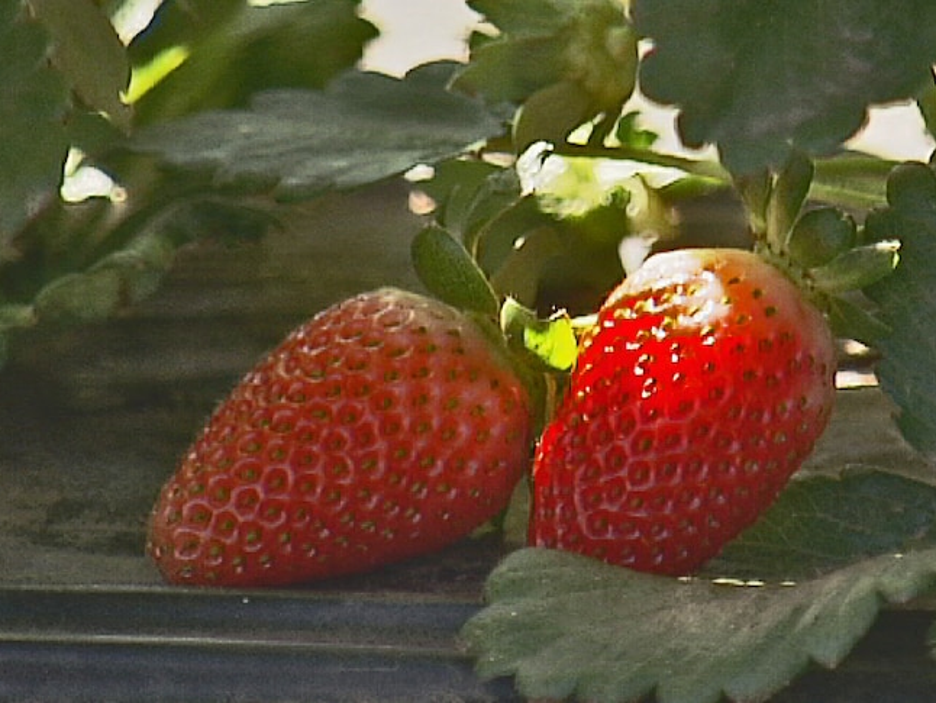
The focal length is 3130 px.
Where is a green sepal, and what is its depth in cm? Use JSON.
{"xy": [788, 199], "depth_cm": 37.2}
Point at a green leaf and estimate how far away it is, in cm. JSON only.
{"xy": [326, 134], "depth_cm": 42.2}
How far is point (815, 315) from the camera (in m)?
0.373
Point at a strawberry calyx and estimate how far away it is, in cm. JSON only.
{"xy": [817, 247], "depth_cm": 37.1}
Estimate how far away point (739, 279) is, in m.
0.371
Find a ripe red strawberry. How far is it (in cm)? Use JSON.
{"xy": [348, 448], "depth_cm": 37.4}
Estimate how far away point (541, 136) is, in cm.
41.9
